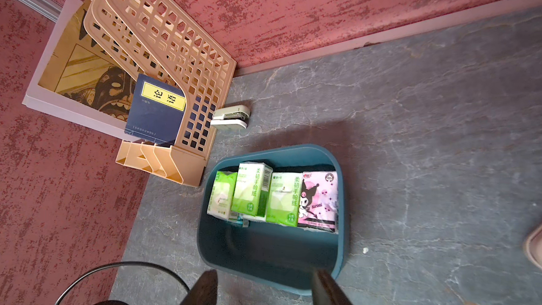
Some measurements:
Q1. What's the forward offset of the pink packet from the fingertips along the tool axis, in millimetres? Leave out the unit.
A1. 152

Q2. The gripper must shift which way to line up with the pink packet, left or right?
A2. right

